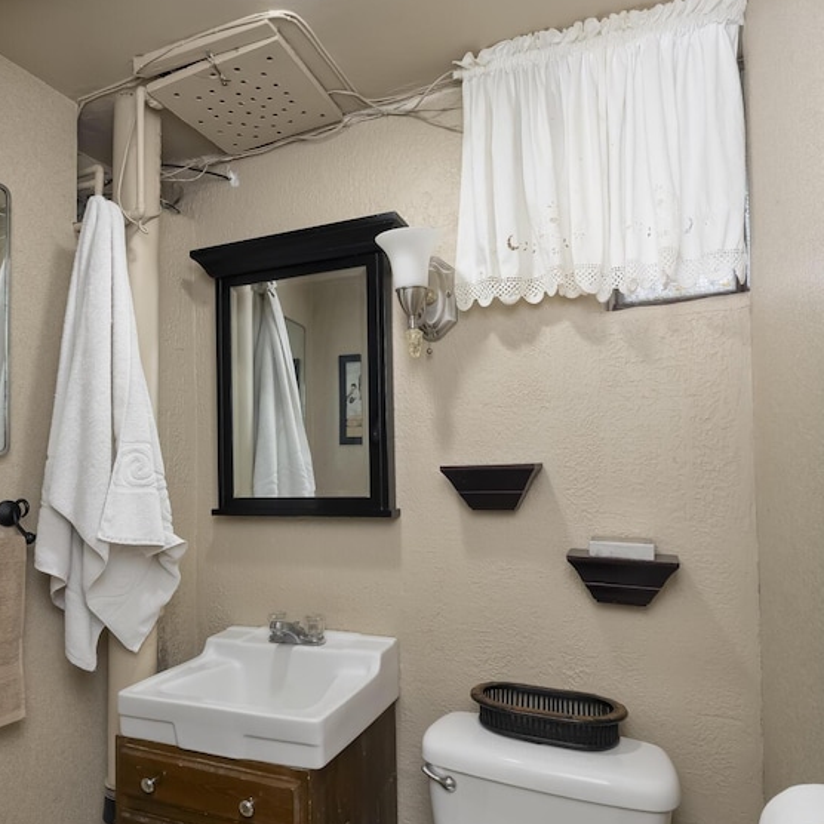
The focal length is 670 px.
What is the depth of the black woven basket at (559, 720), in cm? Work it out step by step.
Edges: (471, 695), (626, 719)
True span ≈ 34.1 cm
Apparent span = √((626 − 471)² + (719 − 695)²) = 157 px
Depth = focal length × true span / apparent span = 670 × 34.1 / 157 = 145.5 cm
